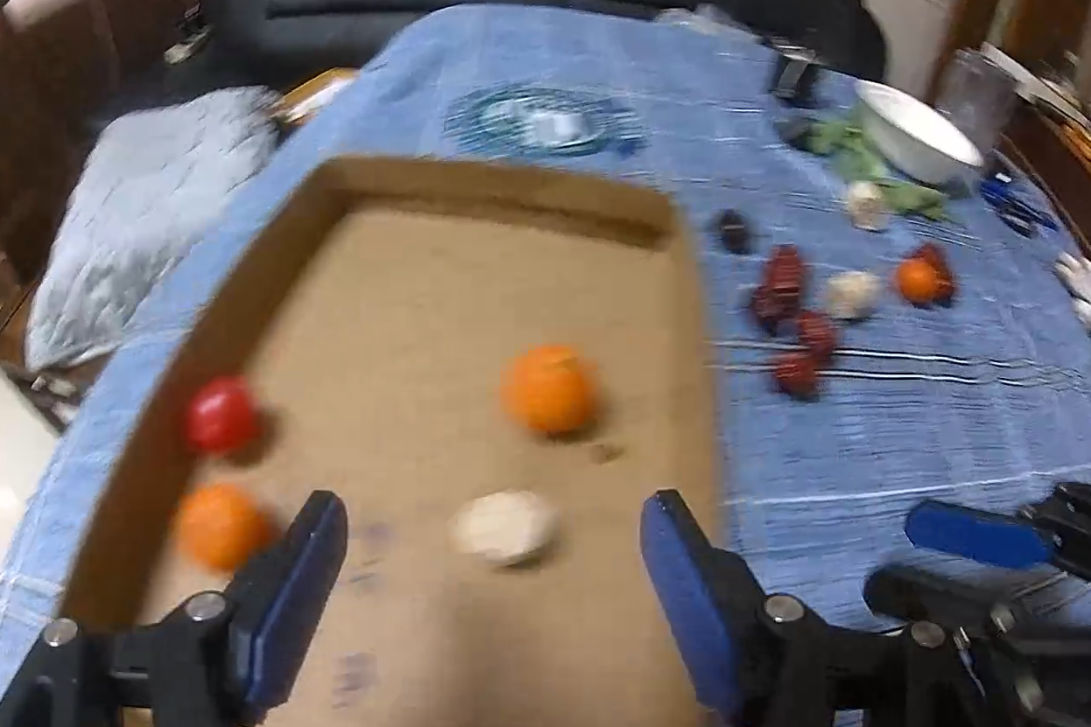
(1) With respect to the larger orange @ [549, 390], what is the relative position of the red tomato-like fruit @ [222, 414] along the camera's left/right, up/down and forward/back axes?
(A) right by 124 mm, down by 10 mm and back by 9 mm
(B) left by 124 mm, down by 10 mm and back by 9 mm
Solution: B
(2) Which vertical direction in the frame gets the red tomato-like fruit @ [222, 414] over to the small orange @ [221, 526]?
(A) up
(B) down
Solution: B
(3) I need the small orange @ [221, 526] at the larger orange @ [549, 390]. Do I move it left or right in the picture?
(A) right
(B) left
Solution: A
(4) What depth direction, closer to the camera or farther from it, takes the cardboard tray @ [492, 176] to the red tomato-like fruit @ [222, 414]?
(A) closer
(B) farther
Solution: A
